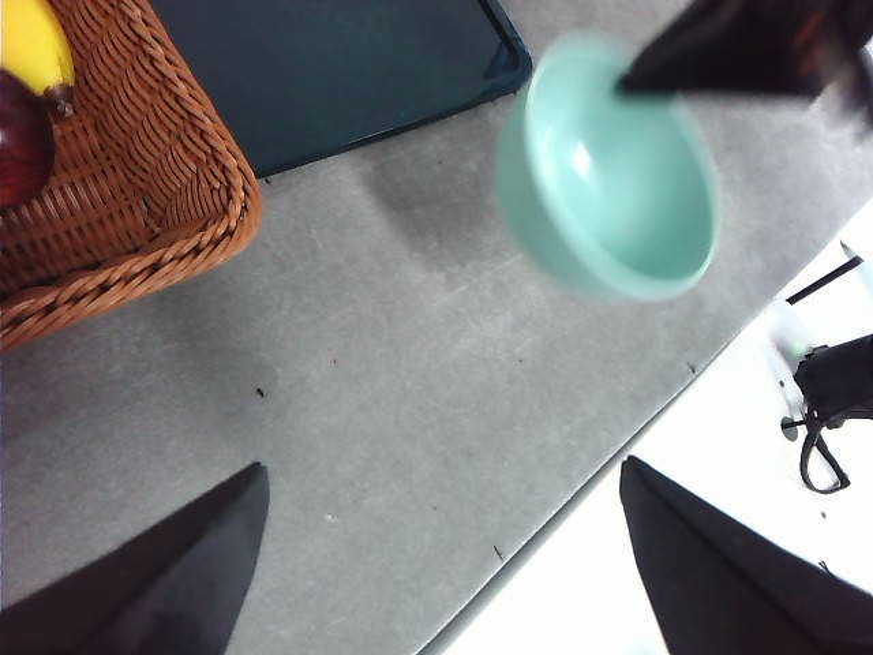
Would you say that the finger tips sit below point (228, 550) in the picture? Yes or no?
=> No.
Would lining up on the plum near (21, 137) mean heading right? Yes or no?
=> No.
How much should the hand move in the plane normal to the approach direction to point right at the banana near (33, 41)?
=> The alignment correction needed for the banana near (33, 41) in gripper coordinates is 17.9 centimeters left and 9.4 centimeters up.
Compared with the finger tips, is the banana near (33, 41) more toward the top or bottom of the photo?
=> The banana near (33, 41) is nearer the top of the photo than the finger tips.
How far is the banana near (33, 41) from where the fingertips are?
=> The distance separating the banana near (33, 41) from the fingertips is 27.5 centimeters.
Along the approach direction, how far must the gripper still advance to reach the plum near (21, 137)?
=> In the gripper's forward direction, the gap from the tips to the plum near (21, 137) measures 15.0 centimeters.
